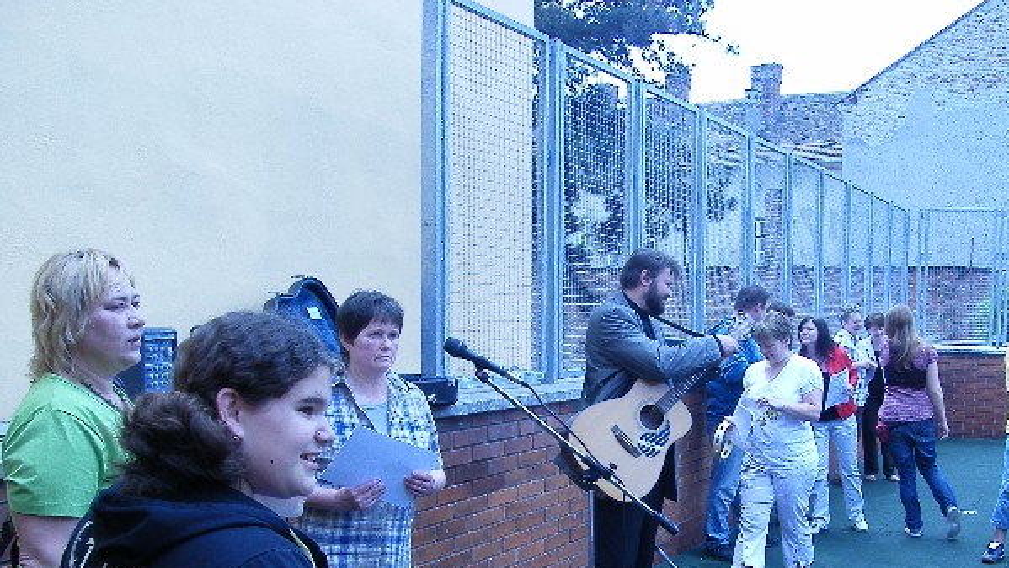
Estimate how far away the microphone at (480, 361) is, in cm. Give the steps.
Opposite edges: (444, 341), (525, 385)
Physical size across the view ≈ 30.3 cm
Size in the image = √((525 − 444)² + (385 − 341)²) = 92 px
Focal length ≈ 1170 px
Distance from the camera = focal length × physical size / size in the image = 1170 × 30.3 / 92 = 385.3 cm
